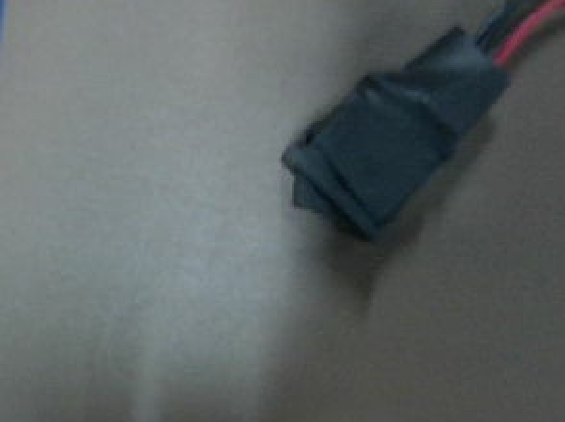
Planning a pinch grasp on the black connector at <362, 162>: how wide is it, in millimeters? Roughly 19 millimeters.
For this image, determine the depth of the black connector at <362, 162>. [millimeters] Roughly 147 millimeters.
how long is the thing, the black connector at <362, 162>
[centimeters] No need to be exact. Roughly 4 centimeters.
